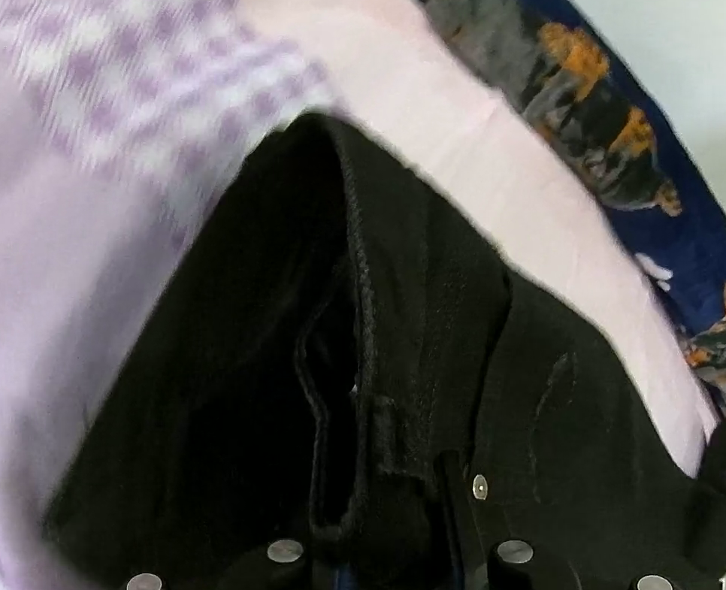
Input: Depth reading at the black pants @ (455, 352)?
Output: 7.9 inches
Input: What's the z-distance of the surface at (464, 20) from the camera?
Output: 13.2 inches
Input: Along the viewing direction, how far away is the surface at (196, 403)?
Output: 4.8 inches
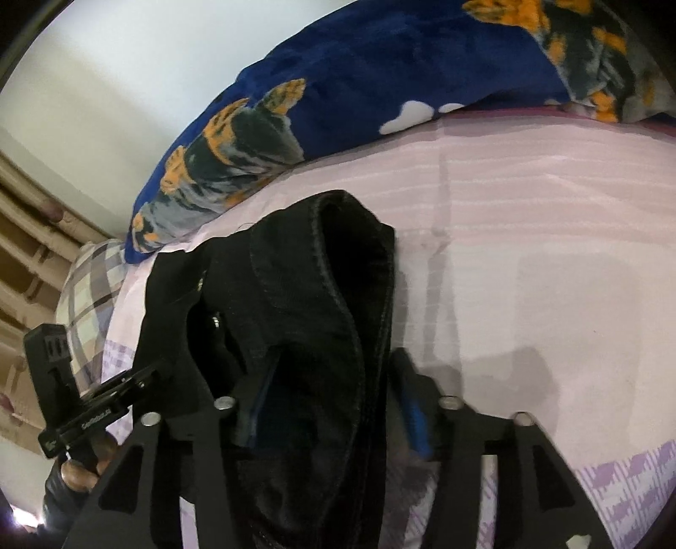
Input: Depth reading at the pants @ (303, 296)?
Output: 3.5 inches
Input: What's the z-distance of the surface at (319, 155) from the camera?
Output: 8.5 inches
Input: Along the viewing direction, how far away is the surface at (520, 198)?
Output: 4.8 inches
